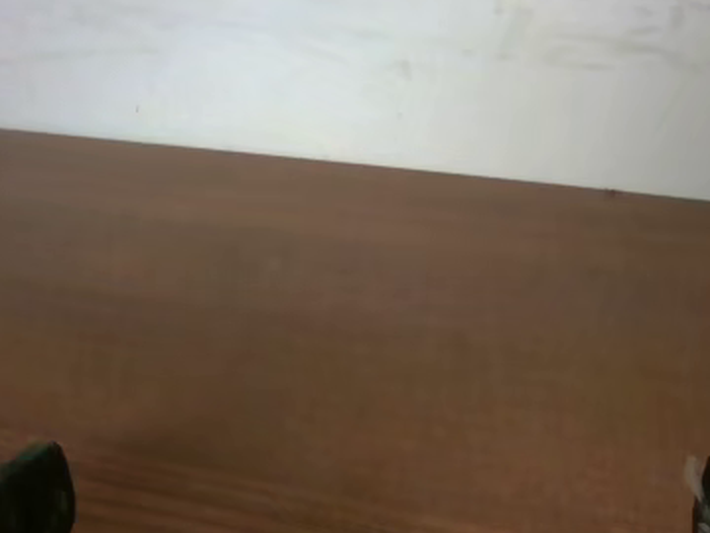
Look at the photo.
How far does the camera sit from the spot at x=20, y=46? In inches, please. Leave out the unit. Answer: 25.0
how far is the spot at x=95, y=340 from the spot at x=606, y=502 in real life
In inches, please. Leave out the unit. Answer: 11.7
What's the camera depth reading for the spot at x=606, y=502? In inches, please. Leave out the unit. Answer: 11.7
What's nearer the camera in this picture, the spot at x=198, y=455 or the spot at x=95, y=340? Answer: spot at x=198, y=455
Less than 7 inches from the camera: is that where the spot at x=494, y=397 is? Answer: No.
Estimate the camera's range to the spot at x=223, y=44. In inches, please. Leave out the unit. Answer: 23.4
Measure the straight-line distance from the spot at x=20, y=46 to the spot at x=198, y=455. In inches, please. Leave out the unit. Answer: 20.0
Where along the depth axis is the spot at x=261, y=174, counting from the camera? In inches, please. Leave out the unit. Answer: 23.7
